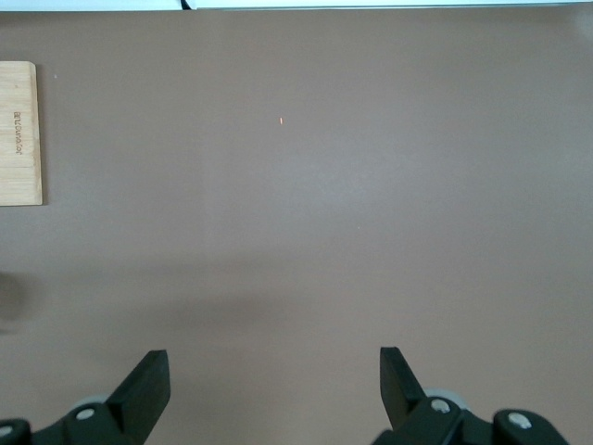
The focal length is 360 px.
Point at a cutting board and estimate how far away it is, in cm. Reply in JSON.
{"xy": [19, 120], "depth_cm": 58.7}
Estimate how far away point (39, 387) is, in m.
0.624
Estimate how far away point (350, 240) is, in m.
0.635
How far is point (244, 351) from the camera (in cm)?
63.4
